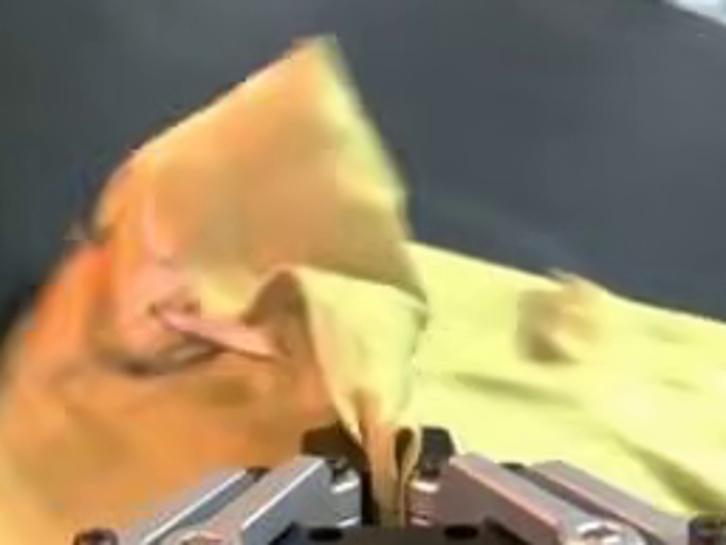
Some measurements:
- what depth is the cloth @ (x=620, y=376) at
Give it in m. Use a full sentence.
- In camera coordinates, the cloth @ (x=620, y=376) has a depth of 0.368 m.
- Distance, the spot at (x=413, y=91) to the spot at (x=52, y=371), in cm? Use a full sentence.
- The straight-line distance between the spot at (x=413, y=91) and the spot at (x=52, y=371) is 27.0 cm.
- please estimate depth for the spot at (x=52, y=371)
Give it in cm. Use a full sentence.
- The z-distance from the camera to the spot at (x=52, y=371) is 26.8 cm.
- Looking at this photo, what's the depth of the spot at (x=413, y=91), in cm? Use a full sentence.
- Seen from the camera, the spot at (x=413, y=91) lies at a depth of 47.9 cm.
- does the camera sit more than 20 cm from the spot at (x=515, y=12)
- yes
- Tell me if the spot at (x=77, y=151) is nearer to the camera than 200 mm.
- no
